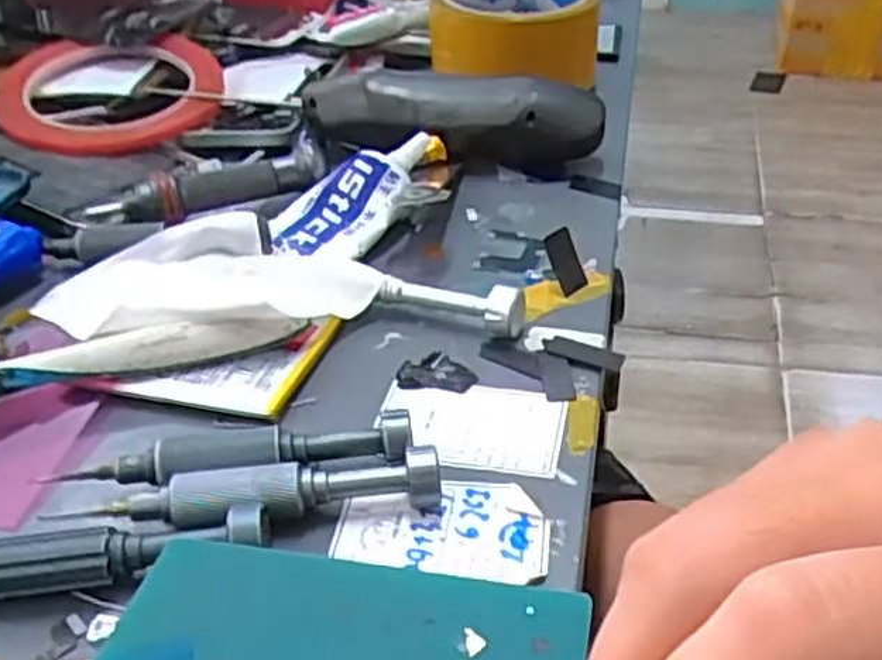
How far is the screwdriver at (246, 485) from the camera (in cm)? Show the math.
Edge pixels: (53, 515), (441, 490)
Real size across the line of sight ≈ 10.7 cm
Size in the image = √((441 − 53)² + (515 − 490)²) = 389 px
Focal length ≈ 900 px
Distance = focal length × real size / size in the image = 900 × 10.7 / 389 = 24.8 cm
